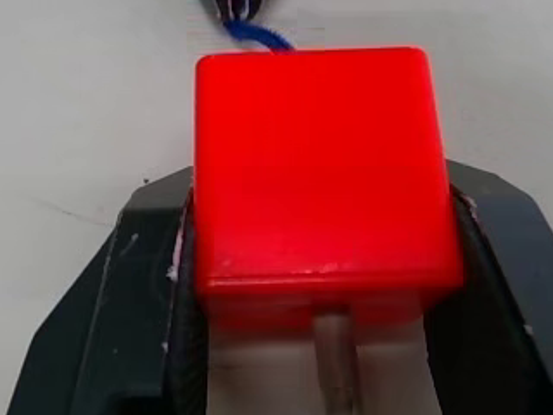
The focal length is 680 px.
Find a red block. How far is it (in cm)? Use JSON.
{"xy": [324, 211], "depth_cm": 7.5}
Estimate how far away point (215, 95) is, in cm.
8.3
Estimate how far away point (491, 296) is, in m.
0.065
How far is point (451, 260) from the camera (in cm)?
7.2
